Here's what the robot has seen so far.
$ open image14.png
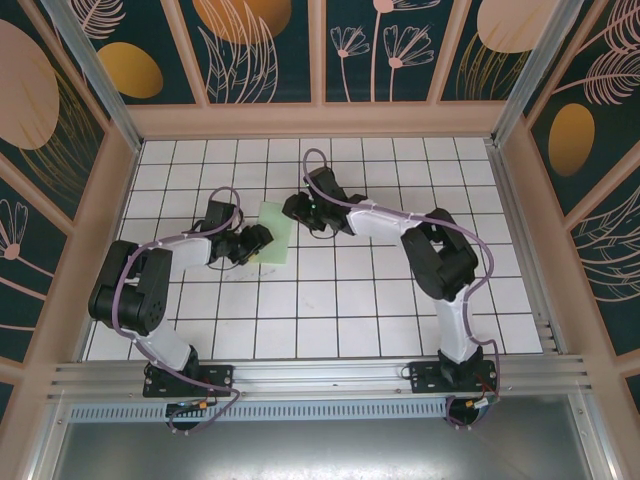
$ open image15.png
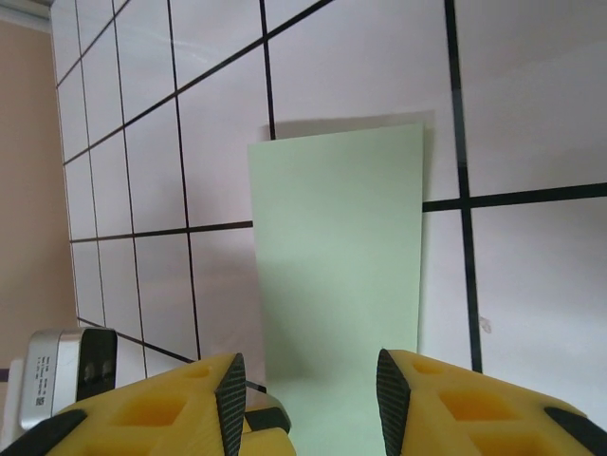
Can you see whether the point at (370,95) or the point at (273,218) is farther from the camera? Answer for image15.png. point at (273,218)
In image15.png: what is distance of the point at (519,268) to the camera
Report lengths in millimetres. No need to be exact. 125
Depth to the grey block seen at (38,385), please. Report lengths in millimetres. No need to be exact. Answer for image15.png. 167
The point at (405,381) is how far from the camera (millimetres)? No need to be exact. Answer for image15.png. 72
